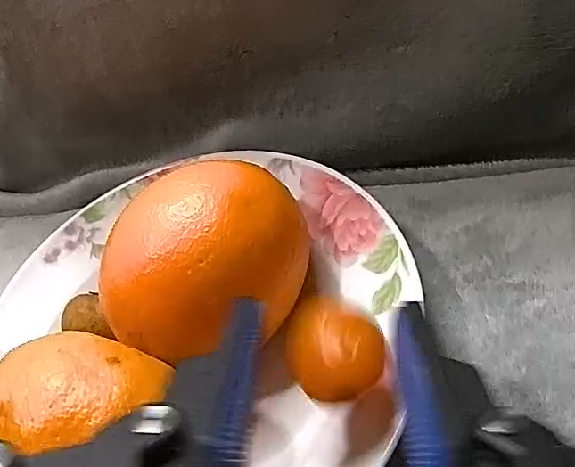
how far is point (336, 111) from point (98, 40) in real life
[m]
0.108
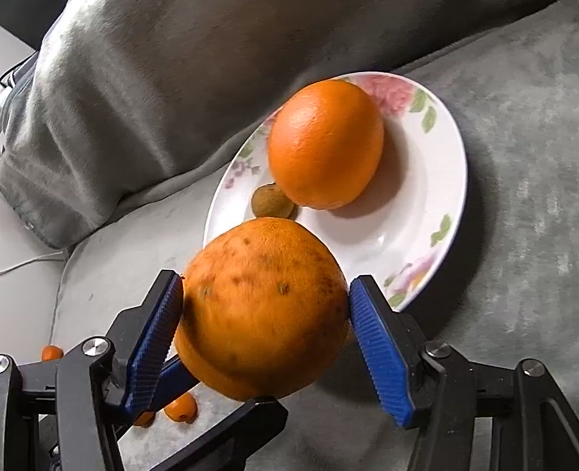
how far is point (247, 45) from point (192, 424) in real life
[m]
0.278
